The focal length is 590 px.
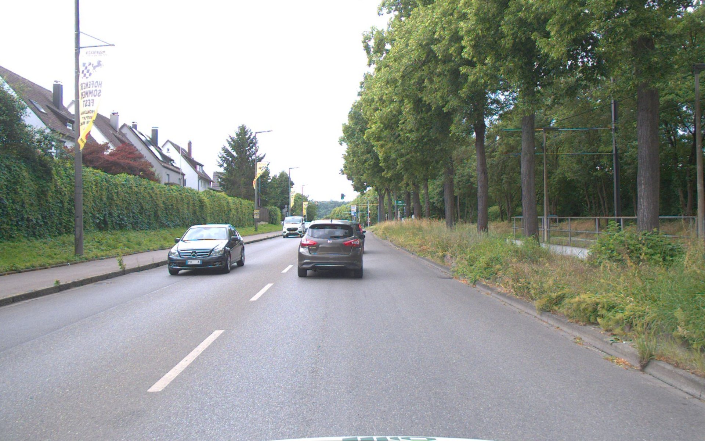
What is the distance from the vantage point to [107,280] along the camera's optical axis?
16813 mm

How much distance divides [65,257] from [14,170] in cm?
341

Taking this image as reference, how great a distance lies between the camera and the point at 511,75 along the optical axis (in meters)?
13.1

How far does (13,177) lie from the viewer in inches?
804

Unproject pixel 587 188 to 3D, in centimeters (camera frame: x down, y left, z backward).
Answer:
(-208, -1779, -4604)

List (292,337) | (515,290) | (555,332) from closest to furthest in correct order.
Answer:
(292,337) → (555,332) → (515,290)

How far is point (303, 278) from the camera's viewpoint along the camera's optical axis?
51.2 ft

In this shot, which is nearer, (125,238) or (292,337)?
(292,337)

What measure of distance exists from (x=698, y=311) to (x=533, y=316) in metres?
4.07

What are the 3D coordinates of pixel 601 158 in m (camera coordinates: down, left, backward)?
(-3.94, -17.25, -42.08)

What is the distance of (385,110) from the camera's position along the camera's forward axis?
3126 centimetres

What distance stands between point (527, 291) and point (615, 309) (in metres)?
3.33

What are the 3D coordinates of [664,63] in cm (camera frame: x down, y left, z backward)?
(-242, -506, -981)

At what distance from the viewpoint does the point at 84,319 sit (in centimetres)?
984

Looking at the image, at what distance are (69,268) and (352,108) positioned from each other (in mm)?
27418

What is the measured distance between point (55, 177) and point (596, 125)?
114 ft

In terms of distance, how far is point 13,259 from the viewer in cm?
1801

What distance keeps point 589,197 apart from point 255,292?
4745cm

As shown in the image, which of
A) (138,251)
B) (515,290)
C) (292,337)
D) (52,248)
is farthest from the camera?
(138,251)

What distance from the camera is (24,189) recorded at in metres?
20.7

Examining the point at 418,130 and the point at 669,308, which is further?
the point at 418,130

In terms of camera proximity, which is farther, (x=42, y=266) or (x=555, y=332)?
(x=42, y=266)

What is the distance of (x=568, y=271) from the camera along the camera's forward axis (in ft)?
34.2
